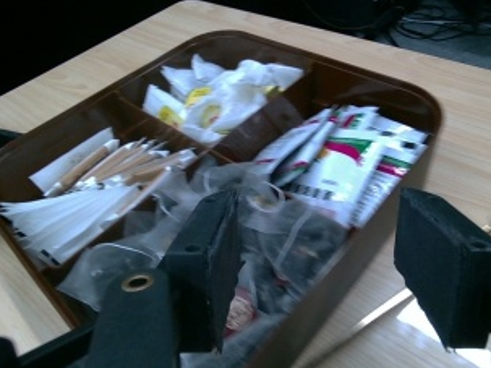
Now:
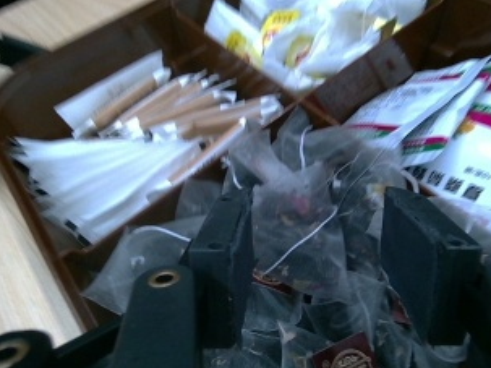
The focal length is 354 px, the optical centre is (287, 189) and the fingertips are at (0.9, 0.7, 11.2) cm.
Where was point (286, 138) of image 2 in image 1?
[198, 176]
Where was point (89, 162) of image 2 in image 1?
[57, 209]
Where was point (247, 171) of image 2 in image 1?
[171, 200]
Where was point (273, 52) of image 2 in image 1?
[191, 118]
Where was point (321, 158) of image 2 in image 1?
[219, 185]
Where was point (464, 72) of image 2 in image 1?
[323, 117]
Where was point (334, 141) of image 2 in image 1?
[229, 173]
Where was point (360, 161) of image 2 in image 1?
[247, 184]
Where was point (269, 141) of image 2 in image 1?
[186, 179]
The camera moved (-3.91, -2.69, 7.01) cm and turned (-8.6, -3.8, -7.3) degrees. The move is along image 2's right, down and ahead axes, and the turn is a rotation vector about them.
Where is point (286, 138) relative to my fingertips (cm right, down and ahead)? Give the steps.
Same point in image 1: (198, 176)
Lens distortion: small
Without the rotation = (198, 176) rotated by (8.6, 3.8, 7.3) degrees = (227, 113)
Parallax in x = 227 - 286 = -59 px
Pixels from centre = 227 - 287 = -60 px
Depth = (focal length · move right - pixels from centre · move ahead) / parallax = (354 · (-3.91) - (-60) · 7.01) / (-59) = (-1384.14 - (-420.6)) / (-59) = -963.54 / (-59) = 16.3 cm
Right of the camera = (x - centre x) · depth / focal length = (286 - 287) · 16.3 / 354 = 0.0 cm
Down from the camera = (y - centre y) · depth / focal length = (138 - 189) · 16.3 / 354 = -2.3 cm
Offset = (right, down, depth) - fingertips = (0.0, -2.3, 16.3) - (0.9, 0.7, 11.2) = (-0.9, -3.0, 5.1) cm
Would closing now pinch that exact spot? no
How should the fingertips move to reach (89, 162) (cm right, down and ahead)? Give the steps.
Same point in image 1: (57, 209)
Lens distortion: small
Without the rotation = (57, 209) rotated by (8.6, 3.8, 7.3) degrees = (90, 129)
Parallax in y = 129 - 162 = -33 px
Pixels from centre = 129 - 189 = -60 px
Depth = (focal length · move down - pixels from centre · move ahead) / parallax = (354 · (-2.69) - (-60) · 7.01) / (-33) = (-952.26 - (-420.6)) / (-33) = -531.66 / (-33) = 16.1 cm
Right of the camera = (x - centre x) · depth / focal length = (89 - 287) · 16.1 / 354 = -9.0 cm
Down from the camera = (y - centre y) · depth / focal length = (162 - 189) · 16.1 / 354 = -1.2 cm
Offset = (right, down, depth) - fingertips = (-9.0, -1.2, 16.1) - (0.9, 0.7, 11.2) = (-9.9, -1.9, 4.9) cm
Would closing now pinch that exact spot? no
